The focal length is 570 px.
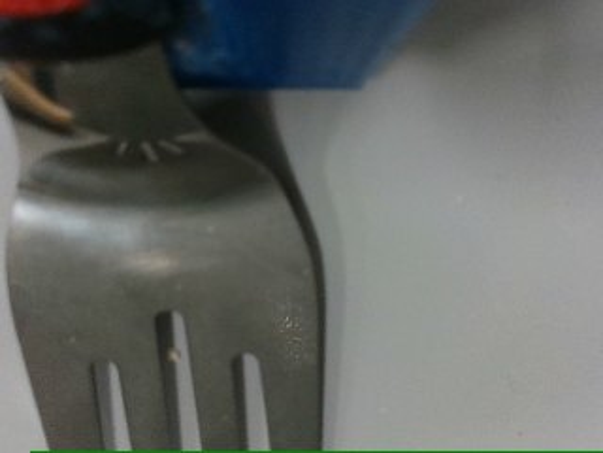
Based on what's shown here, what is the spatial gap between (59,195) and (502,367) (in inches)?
2.79

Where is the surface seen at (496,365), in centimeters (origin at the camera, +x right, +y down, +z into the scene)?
(3.0, 2.3, 9.4)

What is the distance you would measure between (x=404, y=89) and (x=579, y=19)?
23mm

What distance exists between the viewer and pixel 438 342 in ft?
0.300

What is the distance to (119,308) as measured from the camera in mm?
79

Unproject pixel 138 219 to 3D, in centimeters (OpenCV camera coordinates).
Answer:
(-2.2, -0.1, 7.3)

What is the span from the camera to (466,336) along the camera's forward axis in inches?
3.59

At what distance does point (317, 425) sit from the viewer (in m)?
0.092

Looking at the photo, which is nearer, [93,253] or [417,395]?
[93,253]

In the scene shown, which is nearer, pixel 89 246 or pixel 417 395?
pixel 89 246

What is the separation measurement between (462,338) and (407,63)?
0.044 meters

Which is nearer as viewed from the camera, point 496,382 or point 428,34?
point 428,34

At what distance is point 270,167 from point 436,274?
3.0cm

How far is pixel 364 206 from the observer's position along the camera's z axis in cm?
8.2

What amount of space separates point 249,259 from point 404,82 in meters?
0.031

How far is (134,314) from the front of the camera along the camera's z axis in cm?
8.0

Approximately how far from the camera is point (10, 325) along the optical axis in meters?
0.087

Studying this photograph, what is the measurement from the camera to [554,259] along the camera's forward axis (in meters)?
0.087

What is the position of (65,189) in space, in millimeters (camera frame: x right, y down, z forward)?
(-30, -4, 71)

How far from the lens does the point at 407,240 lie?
0.276 feet

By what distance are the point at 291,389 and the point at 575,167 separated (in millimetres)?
52
